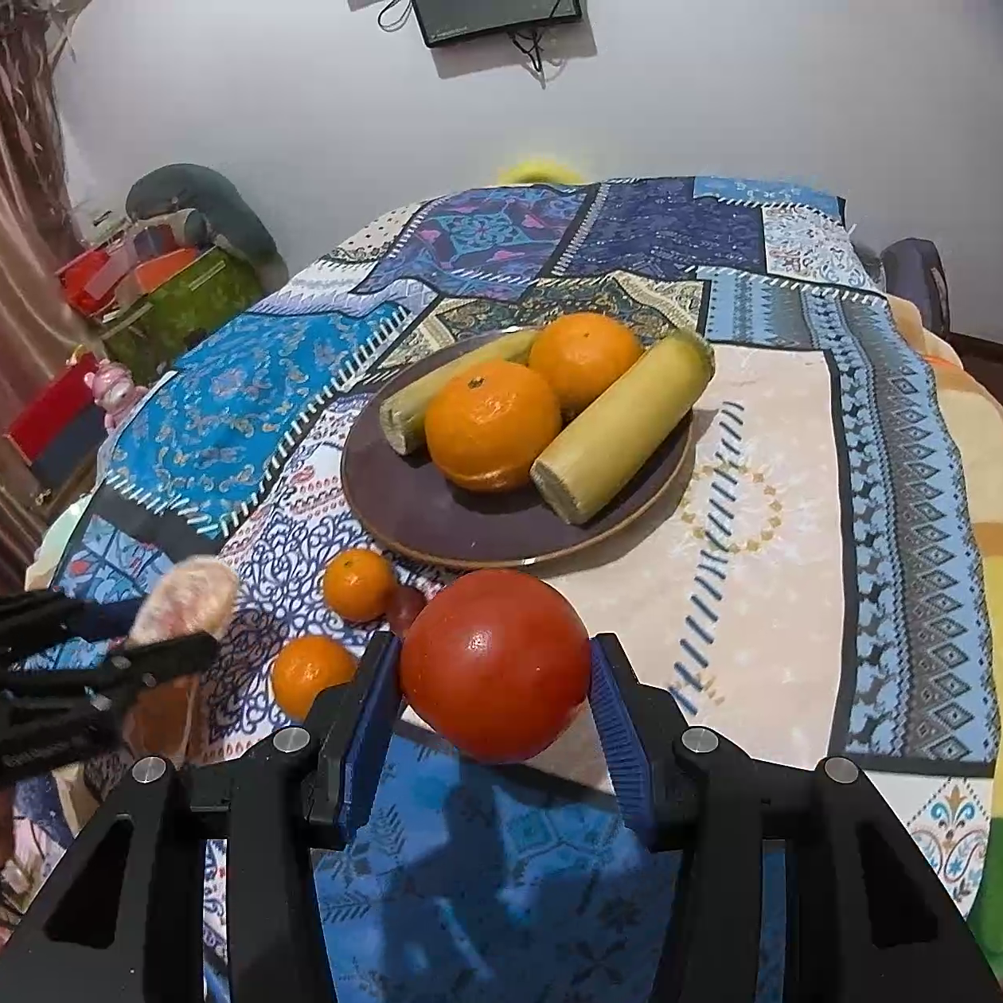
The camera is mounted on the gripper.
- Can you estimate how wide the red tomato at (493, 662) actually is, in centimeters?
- around 4.5 centimeters
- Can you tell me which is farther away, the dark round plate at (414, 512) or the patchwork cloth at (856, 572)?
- the dark round plate
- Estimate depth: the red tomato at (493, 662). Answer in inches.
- around 4.1 inches
